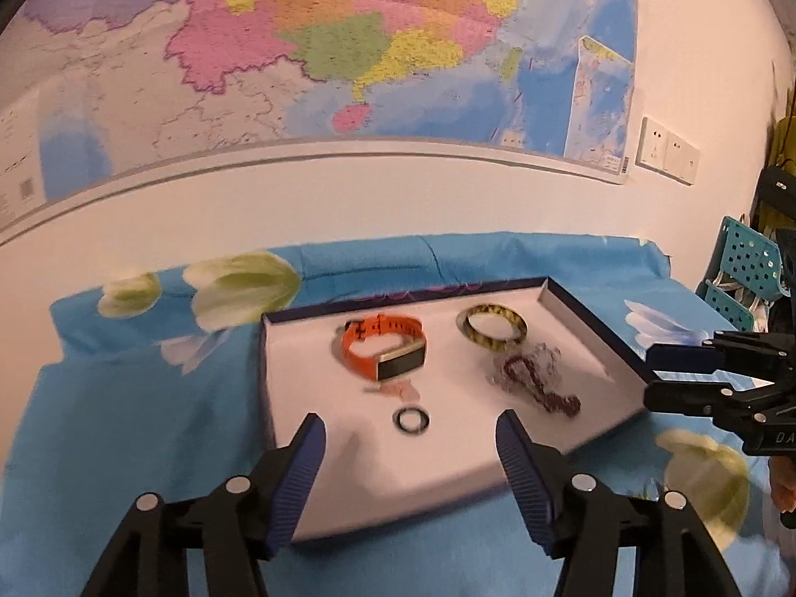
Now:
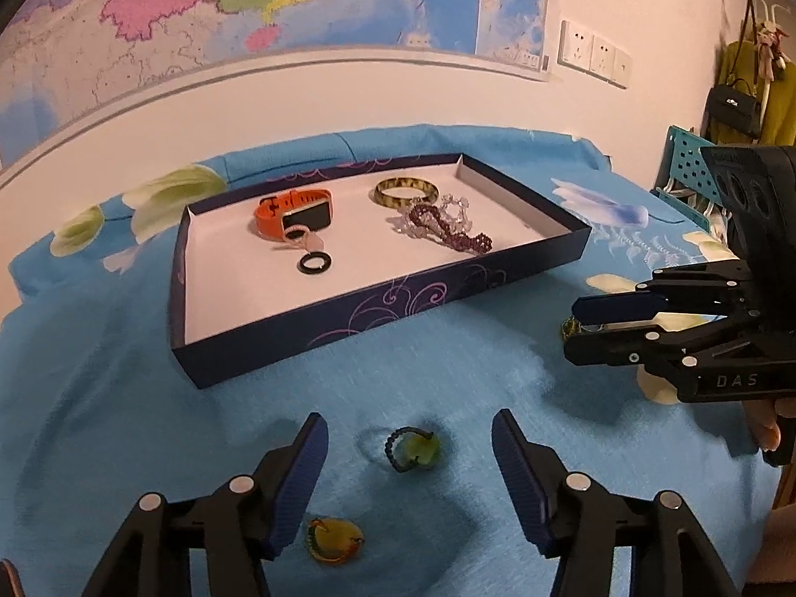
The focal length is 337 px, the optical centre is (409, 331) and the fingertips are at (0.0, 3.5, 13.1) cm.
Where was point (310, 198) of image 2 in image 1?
[400, 327]
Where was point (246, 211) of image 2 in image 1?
[328, 327]
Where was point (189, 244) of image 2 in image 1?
[268, 364]
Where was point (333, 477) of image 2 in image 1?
out of view
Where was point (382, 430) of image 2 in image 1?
out of view
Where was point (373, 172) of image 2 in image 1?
[462, 296]
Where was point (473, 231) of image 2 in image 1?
[563, 387]
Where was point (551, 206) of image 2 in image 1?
[629, 353]
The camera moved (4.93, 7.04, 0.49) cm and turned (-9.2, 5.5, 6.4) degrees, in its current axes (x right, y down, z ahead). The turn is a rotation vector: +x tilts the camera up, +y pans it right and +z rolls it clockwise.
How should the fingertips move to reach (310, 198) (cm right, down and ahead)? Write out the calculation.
Match in image 1: (400, 327)
Lens distortion: too large to triangulate
Estimated depth ≈ 27.3 cm
Right of the camera ≈ -8.7 cm
Down from the camera ≈ -11.7 cm
Offset = (right, down, depth) − fingertips = (-8.7, -11.7, 27.3) − (0.0, 3.5, 13.1) = (-8.7, -15.2, 14.2) cm
Between the fingers? no
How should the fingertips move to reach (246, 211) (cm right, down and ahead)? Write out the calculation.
Match in image 1: (328, 327)
Lens distortion: too large to triangulate
Estimated depth ≈ 26.4 cm
Right of the camera ≈ -14.7 cm
Down from the camera ≈ -10.8 cm
Offset = (right, down, depth) − fingertips = (-14.7, -10.8, 26.4) − (0.0, 3.5, 13.1) = (-14.7, -14.3, 13.3) cm
Between the fingers? no
